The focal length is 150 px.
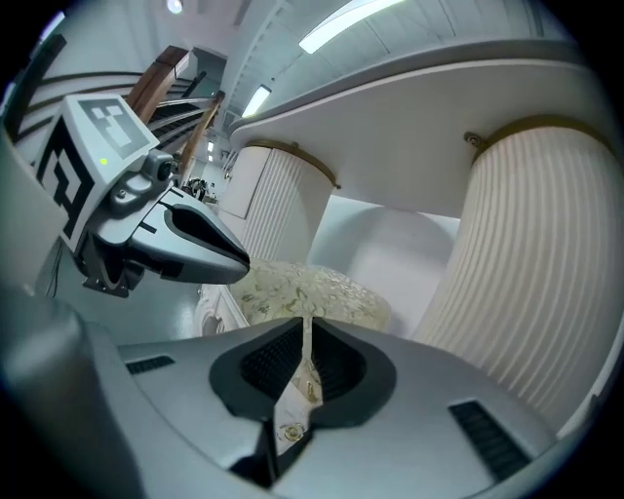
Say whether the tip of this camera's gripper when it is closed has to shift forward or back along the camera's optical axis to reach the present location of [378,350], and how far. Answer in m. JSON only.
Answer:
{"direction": "back", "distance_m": 0.045}

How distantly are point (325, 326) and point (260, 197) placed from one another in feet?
1.29

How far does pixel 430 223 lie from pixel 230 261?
614 millimetres

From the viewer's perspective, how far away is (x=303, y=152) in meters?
0.39

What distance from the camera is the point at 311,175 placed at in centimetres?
42.7

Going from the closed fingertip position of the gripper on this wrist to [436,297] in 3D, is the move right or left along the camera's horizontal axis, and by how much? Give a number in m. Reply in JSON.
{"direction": "right", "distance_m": 0.194}

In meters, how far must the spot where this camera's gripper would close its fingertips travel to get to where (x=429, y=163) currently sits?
0.34

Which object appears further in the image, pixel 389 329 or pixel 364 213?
pixel 364 213

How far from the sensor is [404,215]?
0.53m

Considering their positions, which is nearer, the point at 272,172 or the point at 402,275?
the point at 272,172

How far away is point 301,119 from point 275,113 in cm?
7.7

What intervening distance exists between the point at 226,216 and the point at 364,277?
1.880ft

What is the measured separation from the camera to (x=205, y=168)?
4.46 m

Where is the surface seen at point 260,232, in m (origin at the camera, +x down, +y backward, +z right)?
(-0.042, -0.417, -0.148)

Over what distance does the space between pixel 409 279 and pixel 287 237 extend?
1.496 ft

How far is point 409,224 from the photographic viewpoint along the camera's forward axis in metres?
0.51

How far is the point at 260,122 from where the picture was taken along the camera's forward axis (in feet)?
0.97

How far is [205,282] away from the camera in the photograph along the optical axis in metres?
0.10

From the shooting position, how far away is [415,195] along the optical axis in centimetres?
37.7

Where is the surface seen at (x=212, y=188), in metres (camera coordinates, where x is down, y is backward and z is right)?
(-2.254, -4.853, -3.846)

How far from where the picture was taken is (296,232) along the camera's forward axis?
1.532 feet

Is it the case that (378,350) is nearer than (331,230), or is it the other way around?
(378,350)

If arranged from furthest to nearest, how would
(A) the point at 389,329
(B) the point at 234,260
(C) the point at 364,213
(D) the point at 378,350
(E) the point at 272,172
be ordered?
(C) the point at 364,213, (A) the point at 389,329, (E) the point at 272,172, (B) the point at 234,260, (D) the point at 378,350

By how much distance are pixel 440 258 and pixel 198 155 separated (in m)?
6.46

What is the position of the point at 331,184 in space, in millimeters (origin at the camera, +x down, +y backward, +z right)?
(-231, -520, 76)

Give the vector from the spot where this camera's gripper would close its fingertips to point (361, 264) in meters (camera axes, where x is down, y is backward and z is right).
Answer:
(0.026, -0.525, 0.227)

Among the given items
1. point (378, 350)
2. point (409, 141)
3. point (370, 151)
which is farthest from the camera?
point (370, 151)
